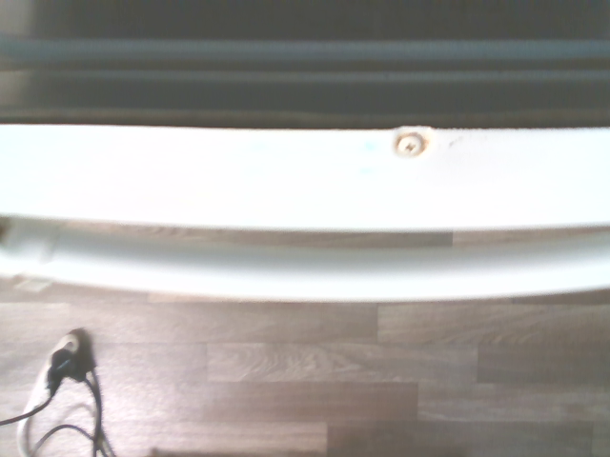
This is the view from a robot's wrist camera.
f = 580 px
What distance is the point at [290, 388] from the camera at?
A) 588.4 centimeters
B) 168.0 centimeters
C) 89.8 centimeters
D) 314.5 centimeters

C) 89.8 centimeters

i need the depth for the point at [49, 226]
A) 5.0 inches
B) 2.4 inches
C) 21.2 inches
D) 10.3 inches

D) 10.3 inches

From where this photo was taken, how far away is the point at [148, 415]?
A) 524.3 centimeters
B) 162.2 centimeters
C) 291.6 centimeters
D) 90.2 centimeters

D) 90.2 centimeters

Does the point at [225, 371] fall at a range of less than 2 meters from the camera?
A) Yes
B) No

A) Yes

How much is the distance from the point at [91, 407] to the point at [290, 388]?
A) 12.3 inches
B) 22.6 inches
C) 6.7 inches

A) 12.3 inches

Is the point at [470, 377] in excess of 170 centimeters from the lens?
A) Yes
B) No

B) No

